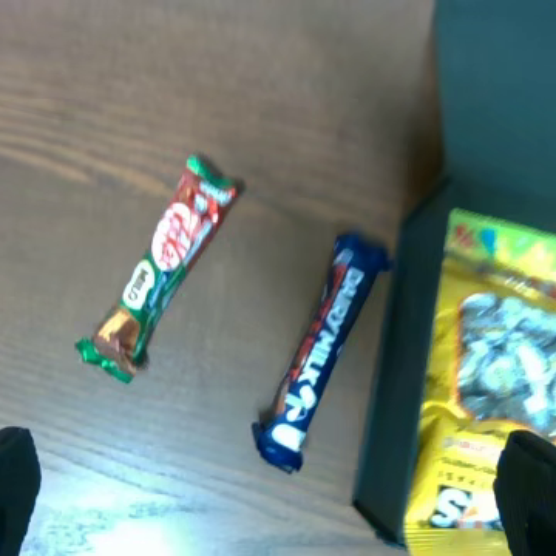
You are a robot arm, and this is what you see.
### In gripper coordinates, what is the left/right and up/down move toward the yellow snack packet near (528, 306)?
right: 5.6 inches, down: 2.3 inches

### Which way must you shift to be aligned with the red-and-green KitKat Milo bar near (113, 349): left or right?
left

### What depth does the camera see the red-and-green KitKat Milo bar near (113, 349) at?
11.3 inches

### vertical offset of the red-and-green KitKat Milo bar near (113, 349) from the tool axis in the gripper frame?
down: 3.6 inches

